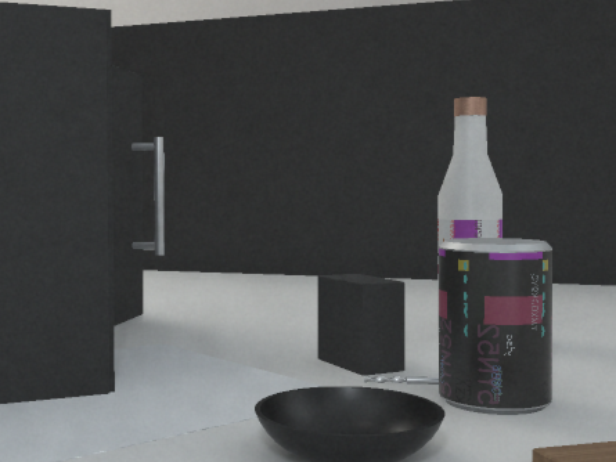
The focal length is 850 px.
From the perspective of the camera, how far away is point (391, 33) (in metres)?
1.339

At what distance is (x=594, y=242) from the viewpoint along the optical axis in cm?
127.7

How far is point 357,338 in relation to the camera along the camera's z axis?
67.4 cm

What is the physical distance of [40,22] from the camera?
22.34 inches

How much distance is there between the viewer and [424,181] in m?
1.338

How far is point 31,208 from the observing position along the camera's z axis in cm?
57.1

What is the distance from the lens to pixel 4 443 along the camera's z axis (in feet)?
1.585

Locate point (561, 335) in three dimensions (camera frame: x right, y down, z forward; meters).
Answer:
(0.247, 0.102, 0.859)

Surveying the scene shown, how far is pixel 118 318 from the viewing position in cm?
88.5

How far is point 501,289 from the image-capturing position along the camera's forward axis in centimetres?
55.5
